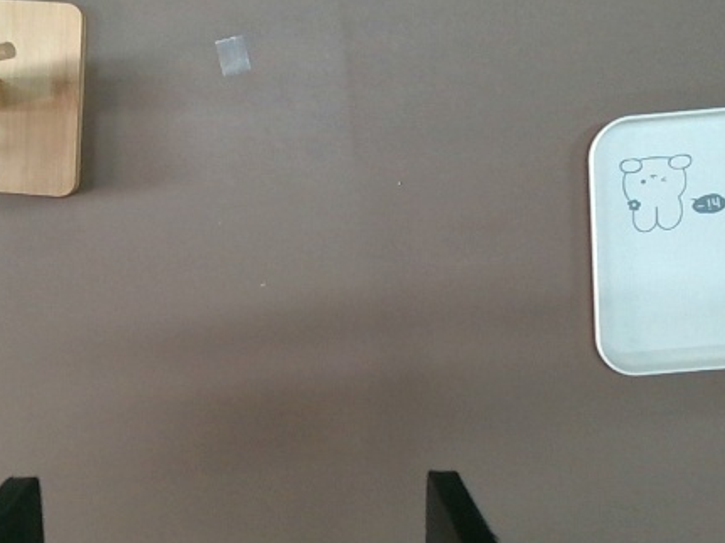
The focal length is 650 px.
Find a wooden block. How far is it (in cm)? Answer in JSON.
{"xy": [17, 147], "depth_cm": 54.4}
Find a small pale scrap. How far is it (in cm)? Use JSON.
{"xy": [234, 59], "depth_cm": 54.3}
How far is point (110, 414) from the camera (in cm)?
57.7
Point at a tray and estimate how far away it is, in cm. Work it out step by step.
Position in the image: (702, 194)
Edges: (699, 112), (709, 369)
Apparent span = sqrt((709 - 699)^2 + (369 - 112)^2) = 257 px
Real span ≈ 21.9 cm
Distance = focal length * real span / apparent span = 650 * 21.9 / 257 = 55.4 cm
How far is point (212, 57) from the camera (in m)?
0.543
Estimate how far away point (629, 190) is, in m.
0.543
